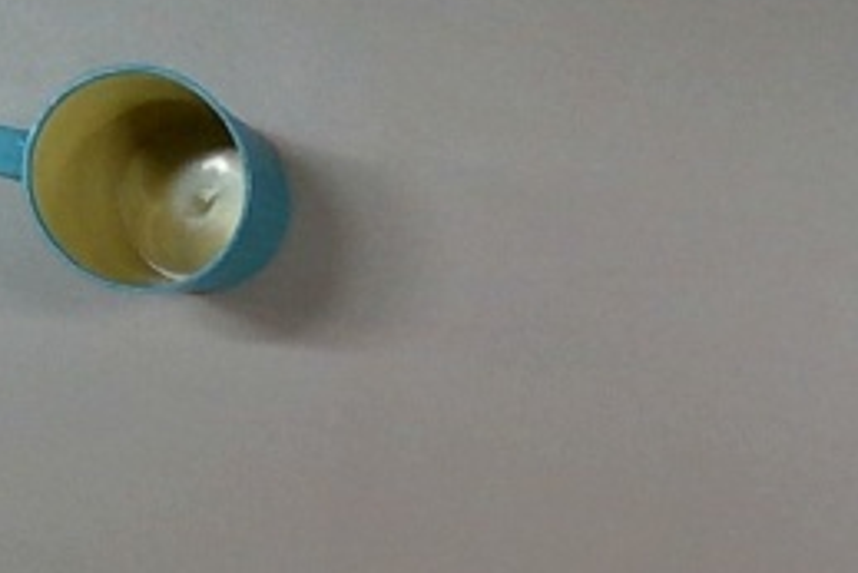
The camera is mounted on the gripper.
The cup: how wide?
Maybe 0.101 meters.
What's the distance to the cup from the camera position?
Estimated at 0.558 meters.
